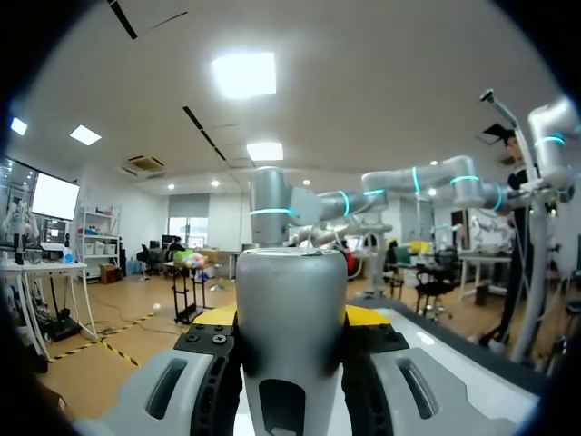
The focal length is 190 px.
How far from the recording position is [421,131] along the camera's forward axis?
7.312 feet

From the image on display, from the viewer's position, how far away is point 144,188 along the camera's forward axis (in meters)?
4.091

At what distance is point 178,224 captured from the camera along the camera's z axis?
4.679 m

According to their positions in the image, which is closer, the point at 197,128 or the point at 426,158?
the point at 197,128

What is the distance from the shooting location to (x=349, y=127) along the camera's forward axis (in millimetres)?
2469

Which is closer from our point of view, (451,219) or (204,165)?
(204,165)

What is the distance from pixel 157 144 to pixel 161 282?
298.6 cm

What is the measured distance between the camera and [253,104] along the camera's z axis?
6.449 ft

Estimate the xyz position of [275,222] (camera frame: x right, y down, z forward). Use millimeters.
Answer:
(-46, -6, 449)

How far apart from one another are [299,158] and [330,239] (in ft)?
7.823

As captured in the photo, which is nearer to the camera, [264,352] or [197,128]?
[264,352]

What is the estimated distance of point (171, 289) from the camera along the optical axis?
3.118 m

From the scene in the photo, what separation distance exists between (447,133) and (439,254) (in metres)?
1.948

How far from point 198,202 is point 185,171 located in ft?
4.045

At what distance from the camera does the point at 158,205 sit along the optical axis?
4.694m

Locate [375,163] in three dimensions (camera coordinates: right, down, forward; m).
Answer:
(1.675, -1.265, 3.634)

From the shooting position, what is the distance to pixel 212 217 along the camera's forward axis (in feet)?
15.698
